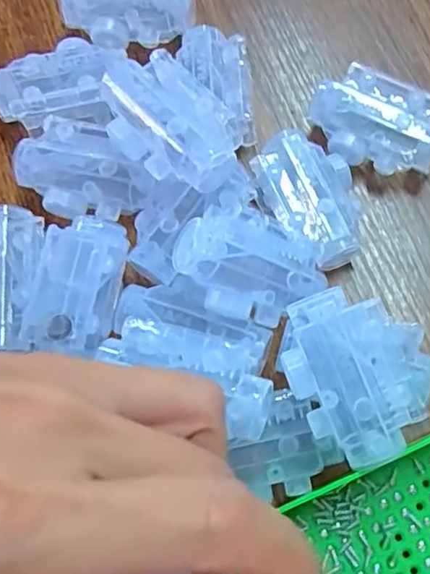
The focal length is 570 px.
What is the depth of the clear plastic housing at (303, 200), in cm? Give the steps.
Opposite edges: (265, 144), (359, 249)
Physical span: about 6.9 cm
Span in pixels = sqrt((359 - 265)^2 + (249 - 144)^2) = 141 px
Distance = focal length * physical span / span in pixels = 570 * 6.9 / 141 = 27.9 cm
